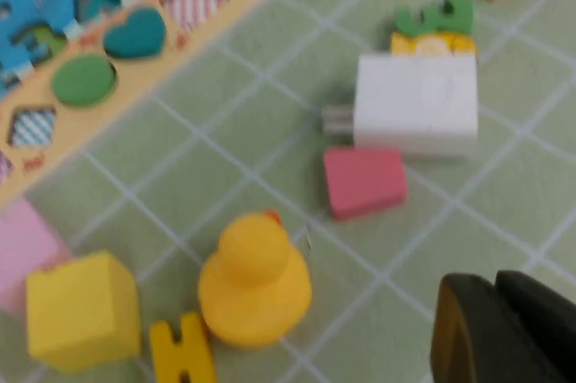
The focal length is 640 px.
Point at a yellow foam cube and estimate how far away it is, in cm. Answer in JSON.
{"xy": [83, 319], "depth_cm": 25.6}
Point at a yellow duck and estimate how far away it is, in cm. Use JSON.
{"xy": [254, 282], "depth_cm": 25.5}
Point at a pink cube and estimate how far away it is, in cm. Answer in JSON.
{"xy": [15, 245], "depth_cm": 28.2}
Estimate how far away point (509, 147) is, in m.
0.305
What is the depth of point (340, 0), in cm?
38.2
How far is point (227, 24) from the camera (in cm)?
38.8
